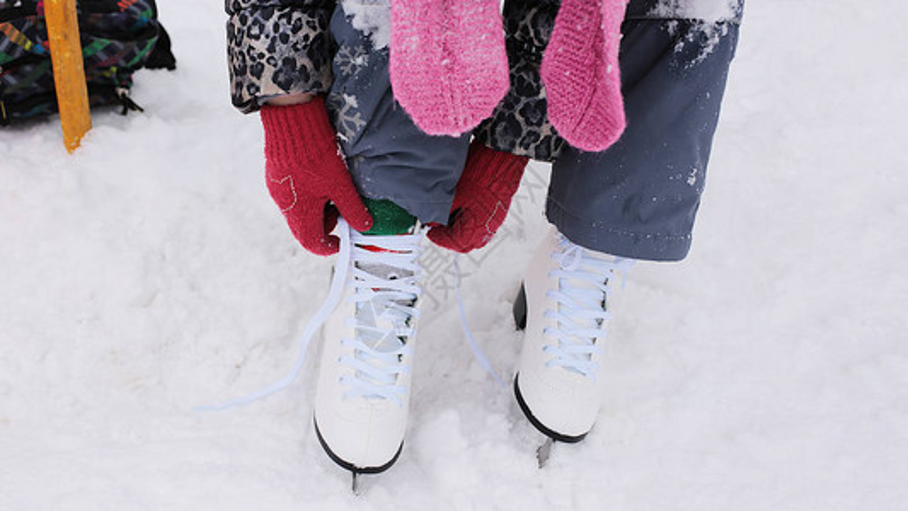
In the comparison between the spot at pixel <46, 213> and the white ice skate at <370, 355>, the closer to the camera is the white ice skate at <370, 355>.
The z-distance from the camera to the gray trouser hem at <617, 237> is 32 in.
In this photo, of the spot at pixel <753, 188> and the red knitted mitten at <309, 174>, the more distant one is the spot at pixel <753, 188>.
